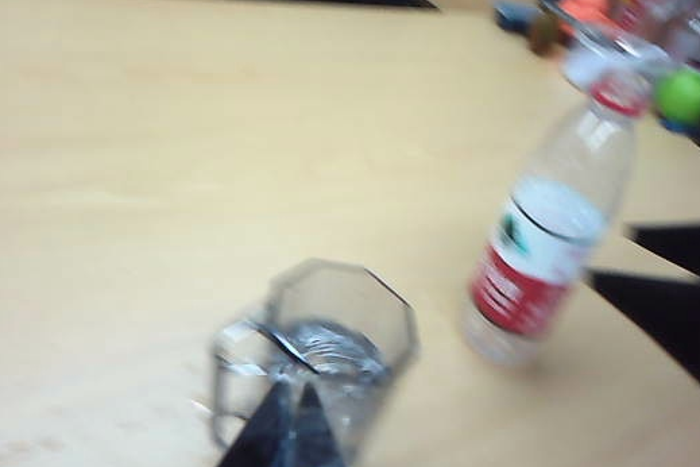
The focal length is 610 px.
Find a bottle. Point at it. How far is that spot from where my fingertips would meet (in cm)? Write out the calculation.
Where the fingertips would meet: pixel (294, 406), depth ≈ 9.5 cm
Bottle: pixel (565, 196), depth ≈ 40.3 cm
Ahead = object depth - fingertip depth = 40.3 - 9.5 = 30.8 cm
Right of the fingertips ≈ 14.8 cm
Down from the fingertips ≈ -1.5 cm
Straight-line distance = sqrt(ahead^2 + right^2 + down^2) = sqrt(30.8^2 + 14.8^2 + (-1.5)^2) = 34.2 cm
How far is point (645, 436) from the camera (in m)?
0.451
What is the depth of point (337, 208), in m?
0.585
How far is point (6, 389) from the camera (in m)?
0.358
